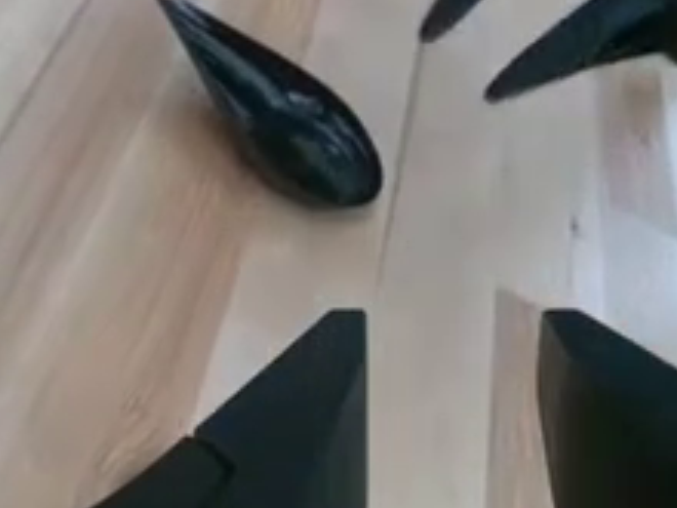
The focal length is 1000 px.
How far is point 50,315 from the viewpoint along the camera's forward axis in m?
0.259

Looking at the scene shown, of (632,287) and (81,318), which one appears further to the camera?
(632,287)

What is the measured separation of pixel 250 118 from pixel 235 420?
24.1cm

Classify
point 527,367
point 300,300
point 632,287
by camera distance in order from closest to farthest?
point 300,300
point 527,367
point 632,287

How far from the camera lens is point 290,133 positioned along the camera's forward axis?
1.034 feet

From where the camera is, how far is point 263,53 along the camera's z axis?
1.077 ft

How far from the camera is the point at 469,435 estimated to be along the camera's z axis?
0.300 metres

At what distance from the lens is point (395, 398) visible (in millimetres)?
296

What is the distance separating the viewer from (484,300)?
339 millimetres

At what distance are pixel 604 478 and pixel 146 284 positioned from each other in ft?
0.681

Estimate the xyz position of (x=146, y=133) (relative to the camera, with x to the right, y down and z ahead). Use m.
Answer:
(-0.060, -0.038, 0.313)

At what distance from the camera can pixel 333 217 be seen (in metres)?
0.329

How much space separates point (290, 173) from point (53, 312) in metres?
0.091

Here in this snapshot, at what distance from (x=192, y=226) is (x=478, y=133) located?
145 millimetres

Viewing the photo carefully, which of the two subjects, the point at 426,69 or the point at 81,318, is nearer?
the point at 81,318

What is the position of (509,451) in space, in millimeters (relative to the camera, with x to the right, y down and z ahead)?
(52, 59, 304)

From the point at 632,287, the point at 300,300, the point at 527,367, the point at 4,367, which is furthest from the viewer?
the point at 632,287

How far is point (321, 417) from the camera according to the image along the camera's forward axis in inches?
3.13

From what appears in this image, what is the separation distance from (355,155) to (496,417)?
0.095 metres

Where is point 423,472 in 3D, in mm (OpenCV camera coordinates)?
(24, 61, 284)

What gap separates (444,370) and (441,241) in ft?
0.181

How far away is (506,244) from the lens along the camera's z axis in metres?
0.363

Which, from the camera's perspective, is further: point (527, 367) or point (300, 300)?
point (527, 367)
